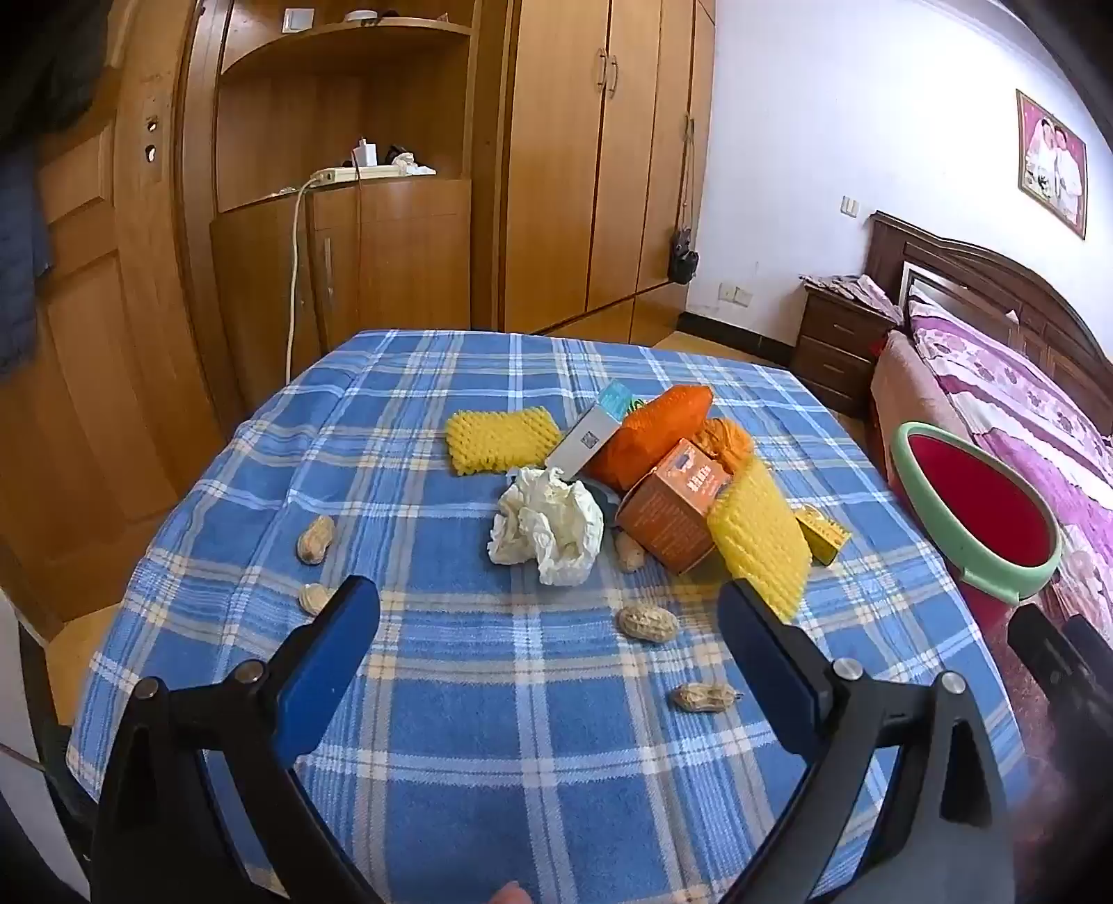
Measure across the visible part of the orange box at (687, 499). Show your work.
Physical size ≈ 6.1 cm
Endpoints: (646, 548), (718, 463)
Size in pixels = √((718 - 646)² + (548 - 463)²) = 111 px
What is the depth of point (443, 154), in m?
0.750
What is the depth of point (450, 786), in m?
0.126
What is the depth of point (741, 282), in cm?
196.3
